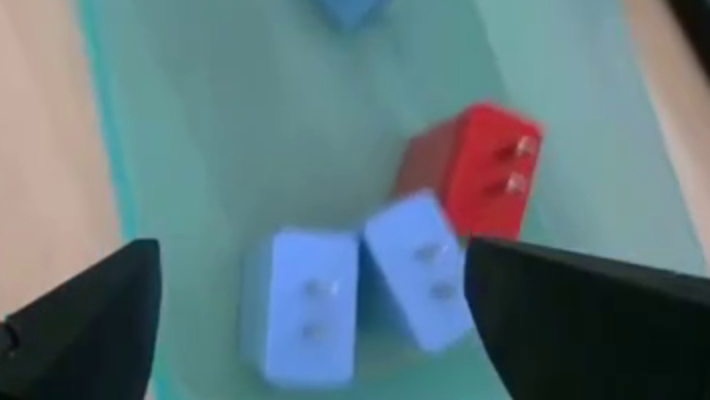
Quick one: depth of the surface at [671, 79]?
That's 332 millimetres.
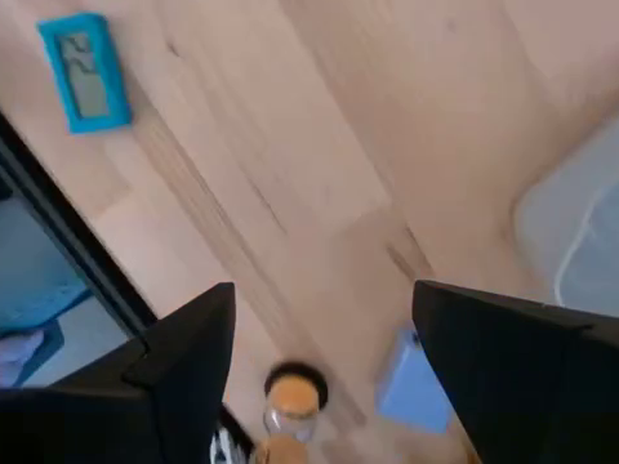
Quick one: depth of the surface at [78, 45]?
That's 230 millimetres.
